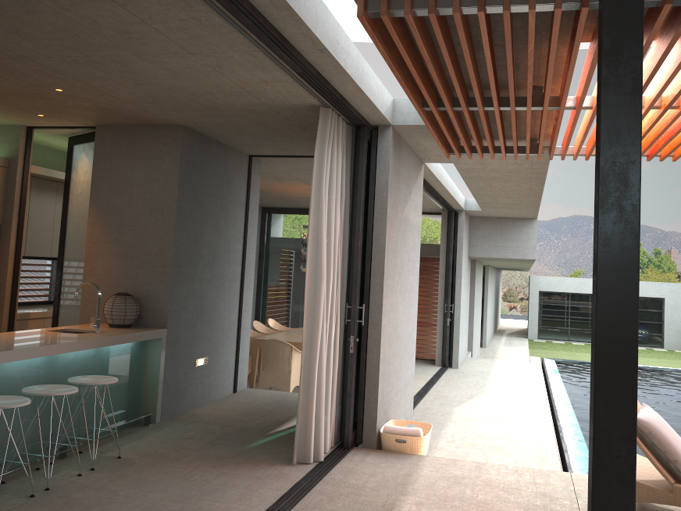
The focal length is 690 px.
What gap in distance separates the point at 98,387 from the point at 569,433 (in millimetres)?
5793

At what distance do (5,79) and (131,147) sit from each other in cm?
171

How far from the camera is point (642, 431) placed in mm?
4850

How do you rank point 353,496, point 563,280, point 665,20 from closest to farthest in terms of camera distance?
1. point 665,20
2. point 353,496
3. point 563,280

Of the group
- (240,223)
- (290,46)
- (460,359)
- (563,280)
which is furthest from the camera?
(563,280)

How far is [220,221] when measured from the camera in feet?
26.1

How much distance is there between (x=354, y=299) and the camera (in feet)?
20.5

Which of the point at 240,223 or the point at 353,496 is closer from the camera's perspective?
the point at 353,496

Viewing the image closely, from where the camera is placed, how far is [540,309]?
30.5 meters

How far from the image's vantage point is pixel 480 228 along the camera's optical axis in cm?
1568

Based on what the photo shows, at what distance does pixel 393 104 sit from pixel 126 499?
3969mm

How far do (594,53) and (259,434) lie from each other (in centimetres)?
460

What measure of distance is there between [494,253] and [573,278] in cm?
1599

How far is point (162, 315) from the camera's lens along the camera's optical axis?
694 centimetres

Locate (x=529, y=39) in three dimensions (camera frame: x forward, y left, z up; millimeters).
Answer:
(3339, -937, 1067)

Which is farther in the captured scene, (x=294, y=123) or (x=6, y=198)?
(x=6, y=198)

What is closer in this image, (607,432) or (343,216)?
(607,432)

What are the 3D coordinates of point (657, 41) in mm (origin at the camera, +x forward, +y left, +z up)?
(3602, -1695, 1141)

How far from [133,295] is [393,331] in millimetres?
2642

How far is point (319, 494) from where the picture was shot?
5031 mm

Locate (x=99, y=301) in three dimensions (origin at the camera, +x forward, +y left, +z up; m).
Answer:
(6.23, 2.15, -0.40)

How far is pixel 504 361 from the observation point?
16.0 m

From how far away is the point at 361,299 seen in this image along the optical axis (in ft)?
21.3
